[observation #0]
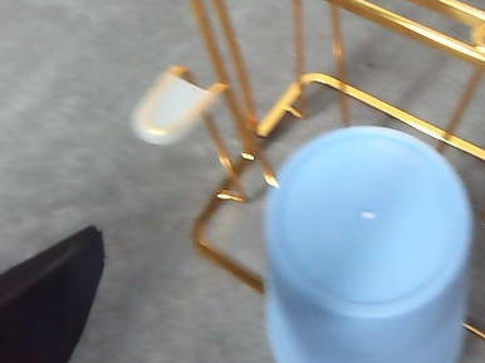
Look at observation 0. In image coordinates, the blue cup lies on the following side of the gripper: right.
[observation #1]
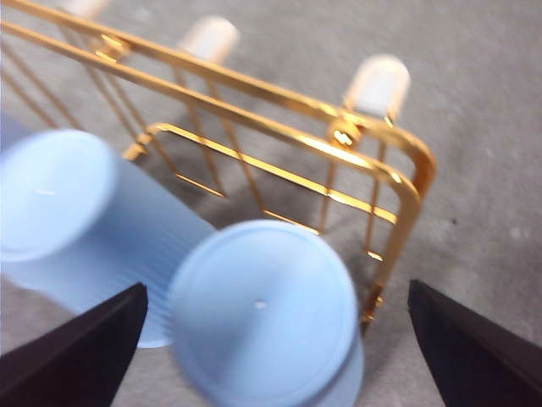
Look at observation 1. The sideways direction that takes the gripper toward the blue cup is left.
